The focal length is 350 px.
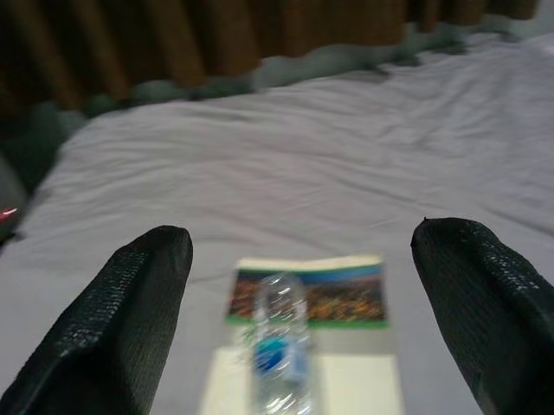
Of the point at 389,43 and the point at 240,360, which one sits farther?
the point at 389,43

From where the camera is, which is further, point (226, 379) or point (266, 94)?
point (266, 94)

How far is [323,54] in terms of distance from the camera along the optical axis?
0.98m

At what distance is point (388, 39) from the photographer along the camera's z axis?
871 mm

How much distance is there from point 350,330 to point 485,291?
0.35 metres

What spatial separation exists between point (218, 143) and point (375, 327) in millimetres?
546

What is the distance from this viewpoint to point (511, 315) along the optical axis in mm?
61

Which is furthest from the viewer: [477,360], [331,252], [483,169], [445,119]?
[445,119]

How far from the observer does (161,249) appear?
7.9 centimetres

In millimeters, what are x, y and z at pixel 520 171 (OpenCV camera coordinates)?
(404, -60, 584)

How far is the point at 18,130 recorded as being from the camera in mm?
935

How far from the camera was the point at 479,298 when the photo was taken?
0.07m

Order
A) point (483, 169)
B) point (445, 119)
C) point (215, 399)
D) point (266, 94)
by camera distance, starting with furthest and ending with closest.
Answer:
point (266, 94)
point (445, 119)
point (483, 169)
point (215, 399)

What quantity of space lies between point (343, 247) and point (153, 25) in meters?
0.69

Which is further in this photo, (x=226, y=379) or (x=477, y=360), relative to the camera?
(x=226, y=379)

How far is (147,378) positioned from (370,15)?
0.96 m

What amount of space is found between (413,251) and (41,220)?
0.72 meters

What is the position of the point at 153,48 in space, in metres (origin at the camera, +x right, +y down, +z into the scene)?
(-0.314, -0.395, 0.870)

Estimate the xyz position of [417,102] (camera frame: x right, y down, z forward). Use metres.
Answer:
(0.332, -0.252, 0.840)

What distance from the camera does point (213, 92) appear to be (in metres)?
0.97

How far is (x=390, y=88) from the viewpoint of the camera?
90.9cm

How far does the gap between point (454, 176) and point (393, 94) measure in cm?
36.8

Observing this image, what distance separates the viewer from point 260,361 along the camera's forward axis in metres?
0.34
